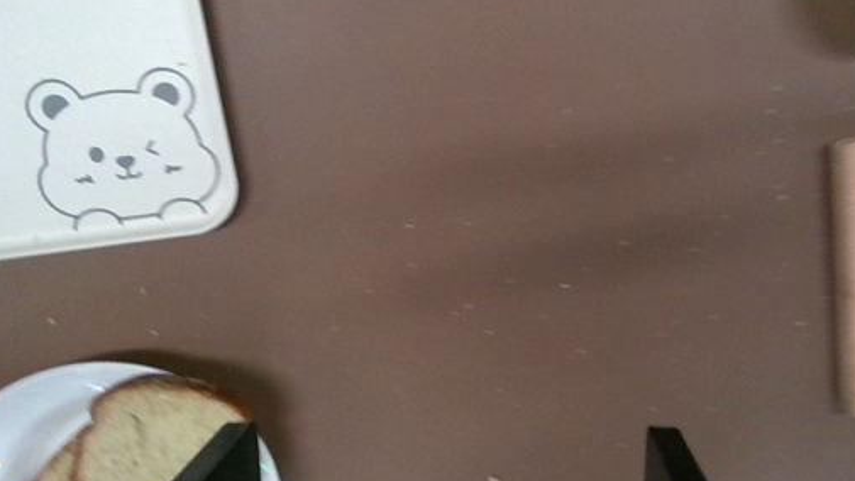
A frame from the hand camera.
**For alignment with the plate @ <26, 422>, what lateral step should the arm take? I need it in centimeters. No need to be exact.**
Close to 32cm left.

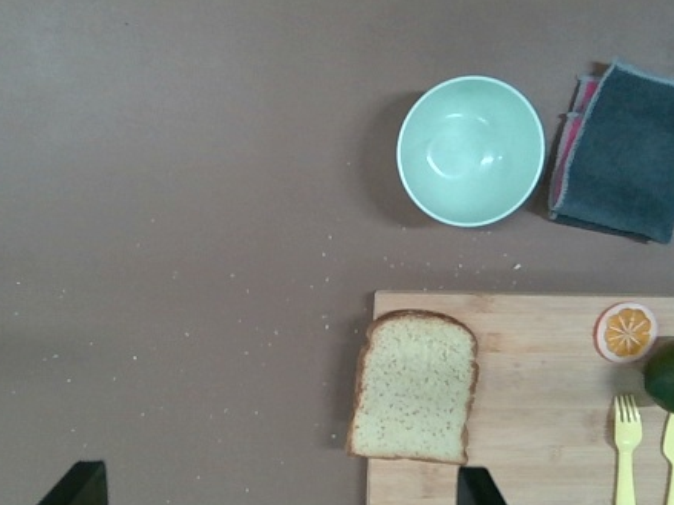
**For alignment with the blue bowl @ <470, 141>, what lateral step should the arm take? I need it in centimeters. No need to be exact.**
Close to 14cm right.

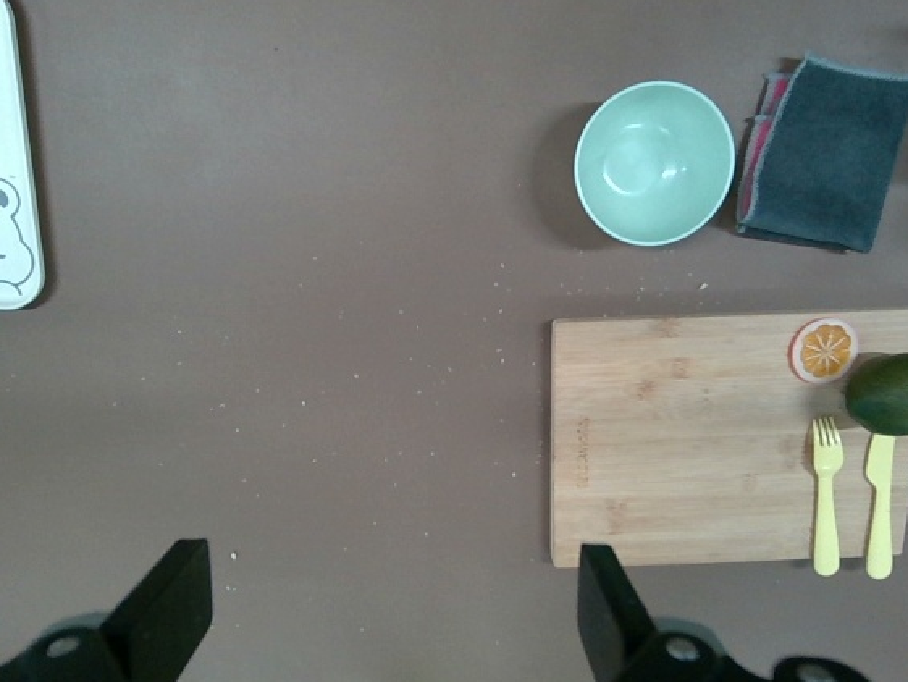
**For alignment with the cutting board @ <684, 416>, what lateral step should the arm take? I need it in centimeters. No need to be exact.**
Close to 23cm right.

